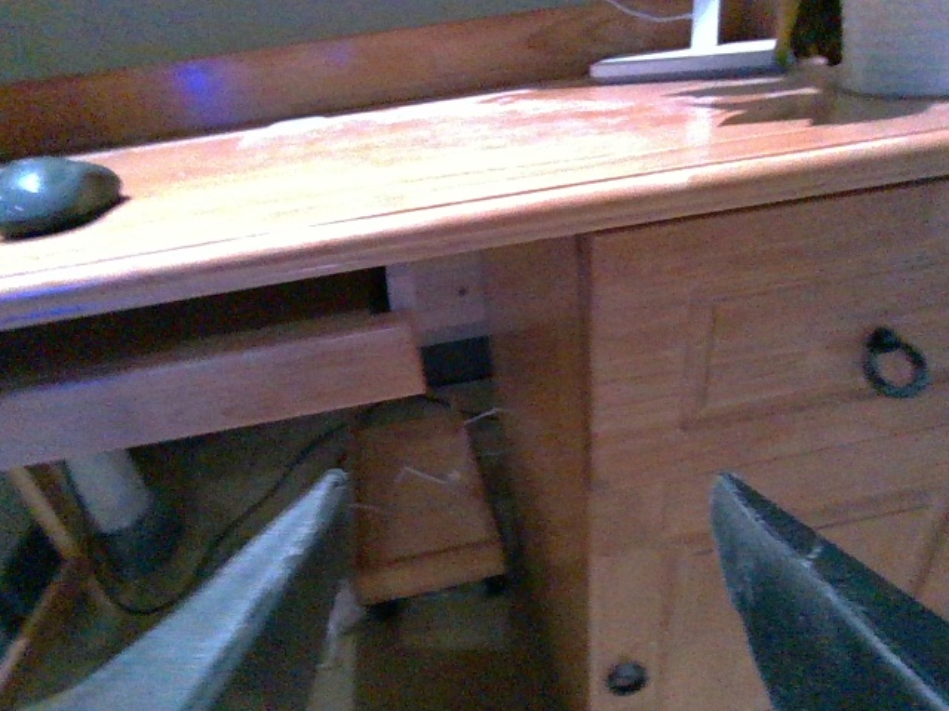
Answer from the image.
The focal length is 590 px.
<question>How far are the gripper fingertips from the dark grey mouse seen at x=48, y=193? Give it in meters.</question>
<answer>0.381 meters</answer>
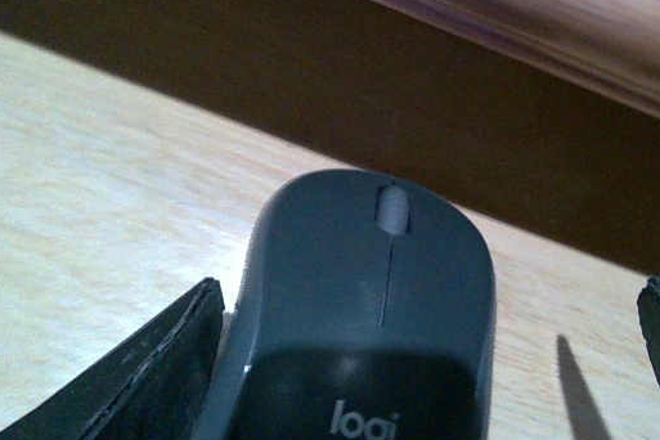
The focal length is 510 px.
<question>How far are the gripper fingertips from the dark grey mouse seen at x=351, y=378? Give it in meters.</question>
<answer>0.022 meters</answer>
